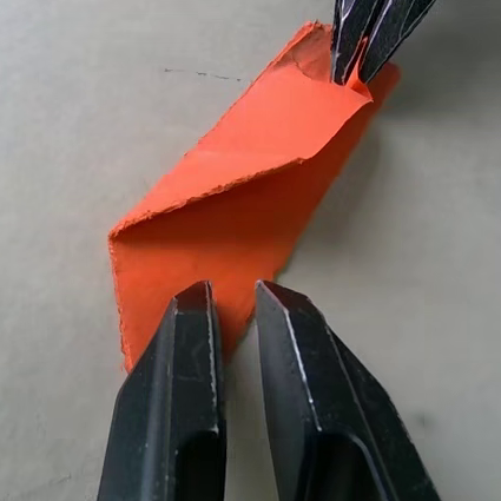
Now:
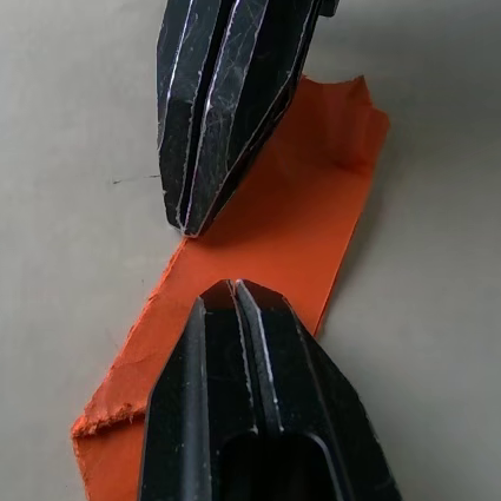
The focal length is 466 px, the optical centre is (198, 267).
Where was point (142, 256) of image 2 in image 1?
[179, 124]
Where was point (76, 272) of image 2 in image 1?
[122, 125]
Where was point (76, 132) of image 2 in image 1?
[140, 26]
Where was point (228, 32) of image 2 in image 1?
out of view
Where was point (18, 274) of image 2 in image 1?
[74, 117]
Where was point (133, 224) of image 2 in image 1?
[177, 101]
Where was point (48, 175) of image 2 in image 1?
[112, 52]
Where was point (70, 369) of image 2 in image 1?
[105, 191]
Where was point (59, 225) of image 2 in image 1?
[115, 90]
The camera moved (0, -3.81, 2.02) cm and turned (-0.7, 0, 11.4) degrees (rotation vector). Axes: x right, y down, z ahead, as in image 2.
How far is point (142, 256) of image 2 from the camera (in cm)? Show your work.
Same point in image 1: (179, 124)
Lens distortion: small
With the camera's turn undone = (179, 124) rotated by (0.7, 0, -11.4) degrees = (150, 124)
Shift in y = 124 - 256 = -132 px
Pixels from centre = 124 - 267 = -143 px
Depth = (focal length * move down - pixels from centre * move ahead) / shift = (466 * (-3.81) - (-143) * 2.02) / (-132) = (-1775.46 - (-288.86)) / (-132) = -1486.6 / (-132) = 11.3 cm
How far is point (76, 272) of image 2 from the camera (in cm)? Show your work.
Same point in image 1: (122, 125)
Lens distortion: small
With the camera's turn undone = (122, 125) rotated by (0.7, 0, -11.4) degrees = (94, 137)
Shift in y = 137 - 272 = -135 px
Pixels from centre = 137 - 267 = -130 px
Depth = (focal length * move down - pixels from centre * move ahead) / shift = (466 * (-3.81) - (-130) * 2.02) / (-135) = (-1775.46 - (-262.6)) / (-135) = -1512.86 / (-135) = 11.2 cm
